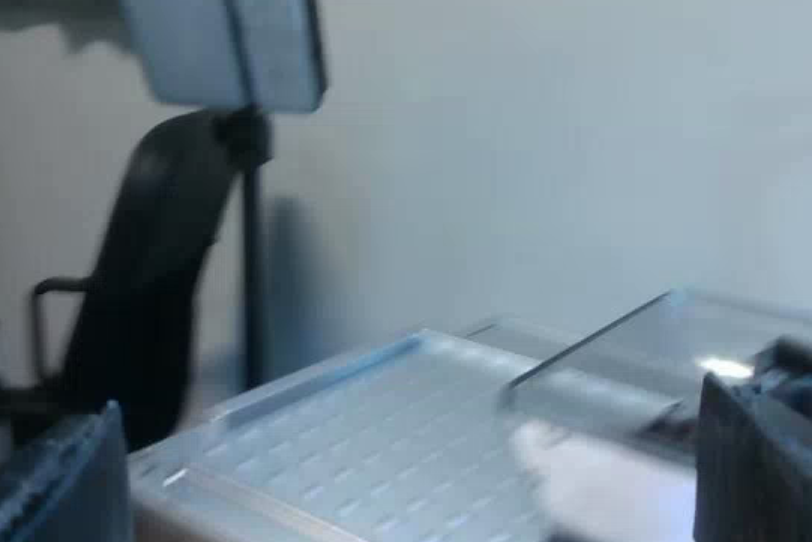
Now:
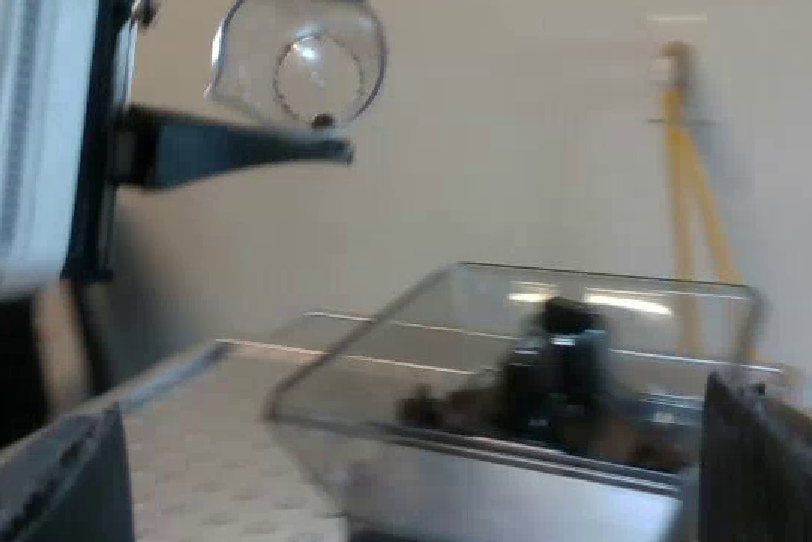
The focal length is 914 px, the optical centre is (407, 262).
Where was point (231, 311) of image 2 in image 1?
[389, 310]
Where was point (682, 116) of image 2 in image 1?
out of view
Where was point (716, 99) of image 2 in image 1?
out of view
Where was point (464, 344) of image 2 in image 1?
[673, 371]
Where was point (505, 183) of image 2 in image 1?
[684, 219]
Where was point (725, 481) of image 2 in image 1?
on the gripper
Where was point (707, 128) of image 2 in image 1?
out of view
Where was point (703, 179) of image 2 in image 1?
out of view
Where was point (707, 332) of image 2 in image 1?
out of view
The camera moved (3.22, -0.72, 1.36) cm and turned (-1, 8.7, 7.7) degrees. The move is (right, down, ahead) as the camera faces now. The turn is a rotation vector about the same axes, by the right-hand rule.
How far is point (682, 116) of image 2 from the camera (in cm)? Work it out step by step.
Match in image 1: out of view, so can't triangulate
Estimated depth ≈ 106.0 cm
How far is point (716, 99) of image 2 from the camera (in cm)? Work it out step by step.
Match in image 1: out of view, so can't triangulate
Estimated depth ≈ 104.3 cm
